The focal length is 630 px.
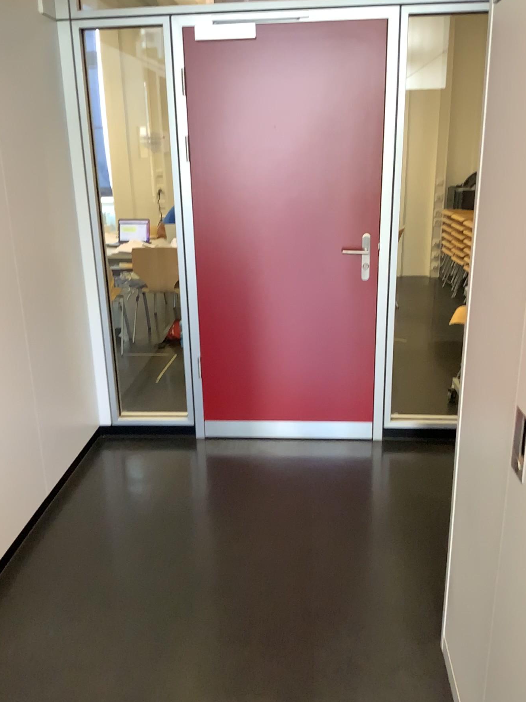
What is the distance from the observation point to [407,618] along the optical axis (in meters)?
2.19

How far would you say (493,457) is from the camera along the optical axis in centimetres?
141

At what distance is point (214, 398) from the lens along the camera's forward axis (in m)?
3.48

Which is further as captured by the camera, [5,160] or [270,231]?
[270,231]

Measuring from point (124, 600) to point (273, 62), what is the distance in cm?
239

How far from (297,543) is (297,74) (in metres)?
2.11

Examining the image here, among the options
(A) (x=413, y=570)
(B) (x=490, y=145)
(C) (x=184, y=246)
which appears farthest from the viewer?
(C) (x=184, y=246)

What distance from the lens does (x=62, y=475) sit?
306cm

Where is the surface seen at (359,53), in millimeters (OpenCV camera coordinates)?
(443, -1364, 2873)

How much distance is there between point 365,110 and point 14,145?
157 cm

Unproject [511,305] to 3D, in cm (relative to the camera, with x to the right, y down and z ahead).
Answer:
(54, -10, 139)

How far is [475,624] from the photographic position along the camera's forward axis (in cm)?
157

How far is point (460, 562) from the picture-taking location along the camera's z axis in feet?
5.69

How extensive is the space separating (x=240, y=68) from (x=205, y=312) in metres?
1.20

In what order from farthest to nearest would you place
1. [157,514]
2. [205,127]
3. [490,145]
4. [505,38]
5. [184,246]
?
[184,246], [205,127], [157,514], [490,145], [505,38]

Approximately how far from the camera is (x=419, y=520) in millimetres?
2743

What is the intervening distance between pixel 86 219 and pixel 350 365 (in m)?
1.57

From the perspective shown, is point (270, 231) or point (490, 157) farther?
point (270, 231)

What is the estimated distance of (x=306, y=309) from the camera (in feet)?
10.7

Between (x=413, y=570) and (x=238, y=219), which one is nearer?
(x=413, y=570)

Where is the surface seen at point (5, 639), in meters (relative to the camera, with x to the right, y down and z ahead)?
(-0.86, 0.97, 2.14)

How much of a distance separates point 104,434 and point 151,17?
85.5 inches

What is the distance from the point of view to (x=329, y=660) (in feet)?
6.64
